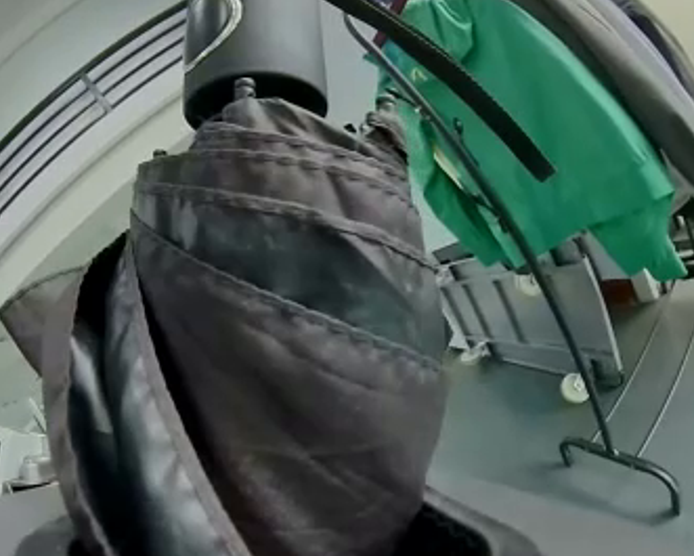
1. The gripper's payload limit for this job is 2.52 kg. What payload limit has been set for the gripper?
2.52 kg
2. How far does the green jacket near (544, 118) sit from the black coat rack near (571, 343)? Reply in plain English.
50.7cm or so.
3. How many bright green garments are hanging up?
There is one bright green garment hanging up.
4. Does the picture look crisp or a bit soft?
A bit soft and slightly blurry.
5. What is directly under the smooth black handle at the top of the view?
The folded dark fabric of an umbrella is directly under the handle.
